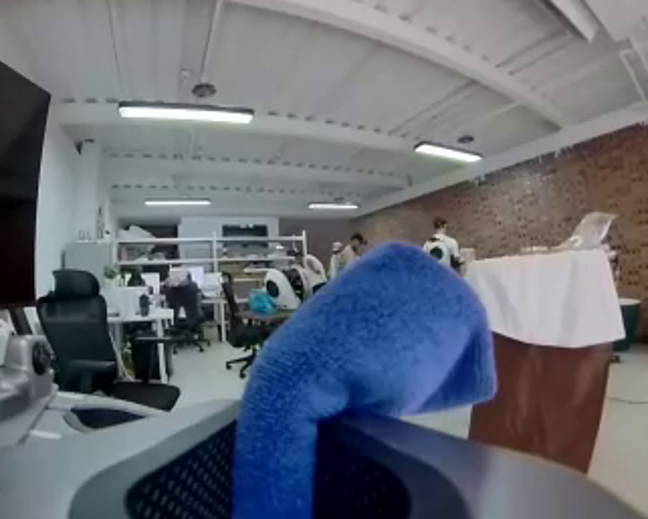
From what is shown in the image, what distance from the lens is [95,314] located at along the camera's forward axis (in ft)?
4.737

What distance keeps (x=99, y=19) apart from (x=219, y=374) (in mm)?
3325

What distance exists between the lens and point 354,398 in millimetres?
86

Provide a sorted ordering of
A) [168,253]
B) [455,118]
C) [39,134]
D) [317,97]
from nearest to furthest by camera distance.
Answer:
[39,134]
[317,97]
[455,118]
[168,253]

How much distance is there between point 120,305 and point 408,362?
106.74 inches

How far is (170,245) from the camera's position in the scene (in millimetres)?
4171

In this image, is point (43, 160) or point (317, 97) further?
point (317, 97)

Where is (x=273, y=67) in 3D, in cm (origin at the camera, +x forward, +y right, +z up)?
(235.3, -39.6, 165.9)

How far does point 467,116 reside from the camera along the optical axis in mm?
3362

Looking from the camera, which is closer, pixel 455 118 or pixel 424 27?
pixel 424 27

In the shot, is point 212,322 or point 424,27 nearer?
point 424,27

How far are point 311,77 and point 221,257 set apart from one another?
9.252ft

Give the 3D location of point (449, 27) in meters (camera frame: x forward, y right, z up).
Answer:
(1.991, 1.020, 1.774)

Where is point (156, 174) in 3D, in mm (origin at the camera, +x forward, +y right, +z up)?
(3756, -2301, 1193)

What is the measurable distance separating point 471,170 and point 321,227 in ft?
8.227

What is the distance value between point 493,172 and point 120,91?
4.801m

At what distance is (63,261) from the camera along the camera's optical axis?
236.5 centimetres

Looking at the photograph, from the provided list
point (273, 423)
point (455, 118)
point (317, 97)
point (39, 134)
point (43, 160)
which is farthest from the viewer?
point (455, 118)

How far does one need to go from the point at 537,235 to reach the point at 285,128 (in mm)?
3405

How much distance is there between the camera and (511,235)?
13.025 ft

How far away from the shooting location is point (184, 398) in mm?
2356

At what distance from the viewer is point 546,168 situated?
137.99 inches

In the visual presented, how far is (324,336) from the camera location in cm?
8.7
